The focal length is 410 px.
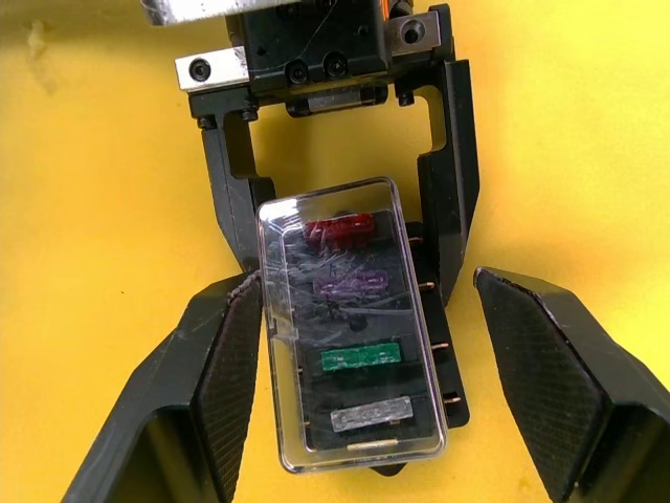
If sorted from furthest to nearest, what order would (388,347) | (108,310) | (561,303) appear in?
(108,310) > (388,347) > (561,303)

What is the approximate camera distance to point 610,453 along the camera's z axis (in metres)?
0.06

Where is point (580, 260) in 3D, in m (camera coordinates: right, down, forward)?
(0.075, 0.004, 0.125)

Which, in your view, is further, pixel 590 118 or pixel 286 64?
pixel 590 118

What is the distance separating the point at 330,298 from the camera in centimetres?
10.4

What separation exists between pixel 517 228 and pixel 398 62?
0.206ft

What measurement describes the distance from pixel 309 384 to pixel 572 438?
0.181ft

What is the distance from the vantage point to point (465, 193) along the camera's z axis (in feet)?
0.39

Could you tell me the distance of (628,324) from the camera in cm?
11.8

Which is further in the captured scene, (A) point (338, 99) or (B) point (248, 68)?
(A) point (338, 99)

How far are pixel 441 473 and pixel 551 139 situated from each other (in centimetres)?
11.0

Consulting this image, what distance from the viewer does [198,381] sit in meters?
0.06

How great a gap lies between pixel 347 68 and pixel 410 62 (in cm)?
2.0

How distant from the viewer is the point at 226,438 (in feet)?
0.24

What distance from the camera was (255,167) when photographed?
5.93 inches

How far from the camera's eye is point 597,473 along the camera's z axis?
62mm

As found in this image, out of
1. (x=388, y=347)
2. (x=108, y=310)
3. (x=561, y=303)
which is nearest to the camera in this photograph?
(x=561, y=303)

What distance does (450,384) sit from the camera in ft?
0.36

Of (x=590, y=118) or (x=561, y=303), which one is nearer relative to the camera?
(x=561, y=303)

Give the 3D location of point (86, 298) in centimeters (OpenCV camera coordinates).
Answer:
(-8.5, 1.7, 13.9)

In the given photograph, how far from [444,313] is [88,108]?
160 millimetres

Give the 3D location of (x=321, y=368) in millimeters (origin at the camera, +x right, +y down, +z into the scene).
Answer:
(-3, 29, 99)
